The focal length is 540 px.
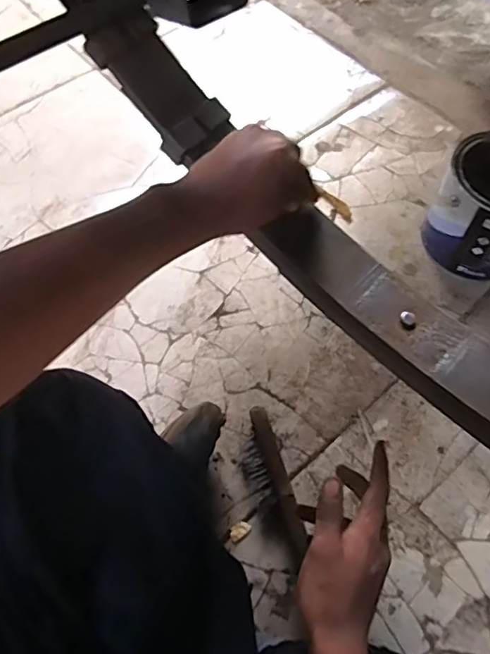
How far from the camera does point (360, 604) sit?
1.523 ft

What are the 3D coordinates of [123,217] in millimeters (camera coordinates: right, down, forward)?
(-86, -78, 379)

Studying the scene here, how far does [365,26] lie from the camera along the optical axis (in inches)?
40.19

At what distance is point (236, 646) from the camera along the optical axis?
0.465 metres

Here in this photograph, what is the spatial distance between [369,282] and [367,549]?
0.227m

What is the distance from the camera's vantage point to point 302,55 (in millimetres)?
999

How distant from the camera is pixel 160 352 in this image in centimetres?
74.6

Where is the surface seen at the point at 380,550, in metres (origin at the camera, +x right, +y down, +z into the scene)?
(0.116, 0.187, 0.485)

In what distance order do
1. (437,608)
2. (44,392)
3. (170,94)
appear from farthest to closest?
1. (437,608)
2. (170,94)
3. (44,392)

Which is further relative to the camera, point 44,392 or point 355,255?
point 355,255

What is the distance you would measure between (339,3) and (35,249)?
100.6cm

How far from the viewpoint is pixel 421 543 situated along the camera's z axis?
63.5 centimetres

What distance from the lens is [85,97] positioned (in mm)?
947

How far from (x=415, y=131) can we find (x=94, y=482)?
30.37 inches

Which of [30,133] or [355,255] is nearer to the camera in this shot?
[355,255]

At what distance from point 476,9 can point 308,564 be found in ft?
3.552

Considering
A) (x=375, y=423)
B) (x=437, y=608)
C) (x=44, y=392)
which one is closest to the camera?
(x=44, y=392)

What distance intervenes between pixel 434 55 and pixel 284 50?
0.287m

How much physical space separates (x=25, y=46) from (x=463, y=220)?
0.543 metres

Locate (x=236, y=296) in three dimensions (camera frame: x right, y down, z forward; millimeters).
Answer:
(-11, -46, 783)

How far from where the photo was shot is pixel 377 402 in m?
0.712

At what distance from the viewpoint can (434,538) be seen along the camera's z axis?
638 millimetres

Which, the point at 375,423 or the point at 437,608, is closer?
the point at 437,608
